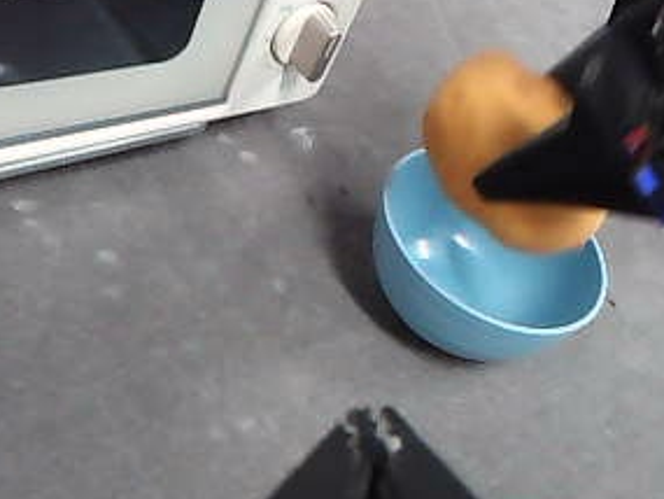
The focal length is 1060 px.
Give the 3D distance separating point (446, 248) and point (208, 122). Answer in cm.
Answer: 14.0
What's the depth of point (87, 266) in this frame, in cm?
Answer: 47.7
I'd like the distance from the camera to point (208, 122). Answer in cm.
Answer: 54.2
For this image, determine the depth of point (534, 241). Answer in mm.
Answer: 487
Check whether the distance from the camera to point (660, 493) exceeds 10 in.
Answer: Yes
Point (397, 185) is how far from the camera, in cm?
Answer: 51.7
